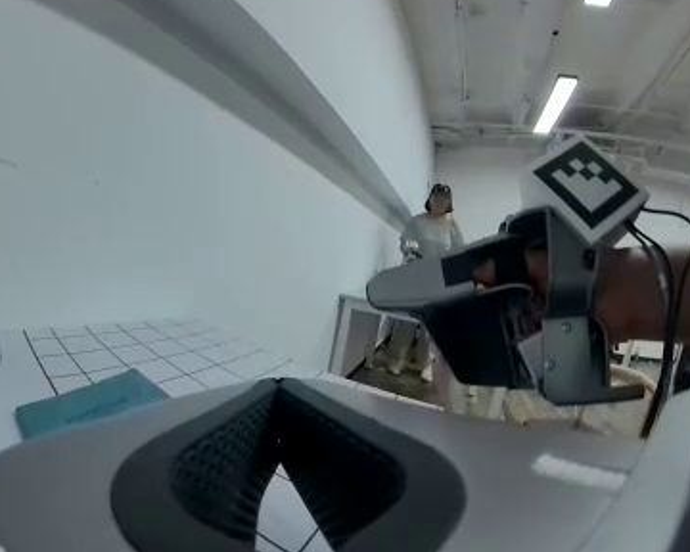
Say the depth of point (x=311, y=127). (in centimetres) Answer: Depth: 103.6 centimetres.
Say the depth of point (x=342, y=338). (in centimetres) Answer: Depth: 171.8 centimetres.
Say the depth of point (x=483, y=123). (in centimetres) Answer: Depth: 382.8 centimetres.
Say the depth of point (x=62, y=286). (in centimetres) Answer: Depth: 36.6 centimetres.
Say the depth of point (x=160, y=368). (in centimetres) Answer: Depth: 38.1 centimetres.
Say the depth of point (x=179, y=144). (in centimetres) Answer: Depth: 53.4 centimetres.
